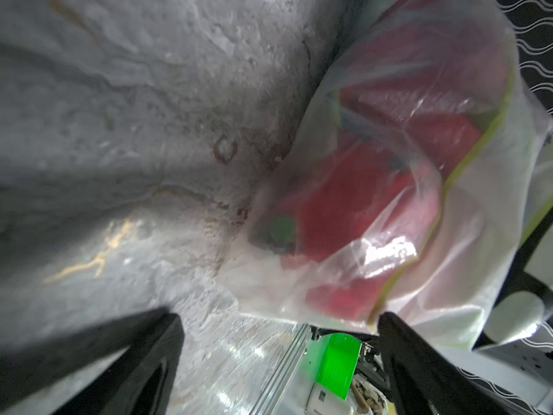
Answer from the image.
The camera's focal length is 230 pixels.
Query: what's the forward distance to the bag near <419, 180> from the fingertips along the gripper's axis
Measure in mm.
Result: It's 23 mm.
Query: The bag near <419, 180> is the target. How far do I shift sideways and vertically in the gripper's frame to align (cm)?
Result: It's 5.5 cm to the right and 5.1 cm up.
